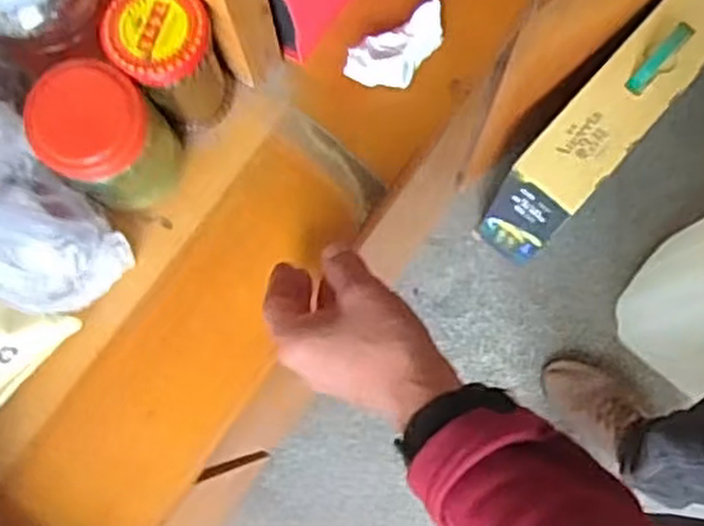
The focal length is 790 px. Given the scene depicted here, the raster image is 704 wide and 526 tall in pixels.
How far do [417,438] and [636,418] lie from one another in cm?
81.7

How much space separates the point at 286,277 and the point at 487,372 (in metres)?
0.77

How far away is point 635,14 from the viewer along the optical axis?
942mm

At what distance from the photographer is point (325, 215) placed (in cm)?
59.2

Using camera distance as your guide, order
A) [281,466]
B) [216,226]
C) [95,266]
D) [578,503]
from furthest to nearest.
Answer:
1. [281,466]
2. [216,226]
3. [95,266]
4. [578,503]

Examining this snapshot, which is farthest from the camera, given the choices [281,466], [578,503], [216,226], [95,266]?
[281,466]

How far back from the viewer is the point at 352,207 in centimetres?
57.6

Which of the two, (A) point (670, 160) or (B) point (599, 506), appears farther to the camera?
(A) point (670, 160)

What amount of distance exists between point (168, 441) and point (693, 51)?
2.535ft

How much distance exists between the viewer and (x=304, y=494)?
46.26 inches

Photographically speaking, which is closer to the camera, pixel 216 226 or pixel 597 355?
pixel 216 226

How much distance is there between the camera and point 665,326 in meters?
1.03

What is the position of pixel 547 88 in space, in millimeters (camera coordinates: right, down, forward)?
(251, -224, 1019)

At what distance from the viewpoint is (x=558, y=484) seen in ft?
1.17

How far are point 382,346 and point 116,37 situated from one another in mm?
245

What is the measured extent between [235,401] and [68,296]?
135mm

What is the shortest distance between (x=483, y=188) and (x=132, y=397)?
80.8 cm

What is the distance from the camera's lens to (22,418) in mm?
545

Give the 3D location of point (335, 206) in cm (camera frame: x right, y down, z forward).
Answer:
(-1.2, -4.2, 59.4)

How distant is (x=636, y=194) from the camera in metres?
1.28

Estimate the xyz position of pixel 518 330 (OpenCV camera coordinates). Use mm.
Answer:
(258, 104, 1227)

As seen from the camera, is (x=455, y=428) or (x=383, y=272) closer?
(x=455, y=428)

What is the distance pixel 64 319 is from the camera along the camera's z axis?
52.8cm
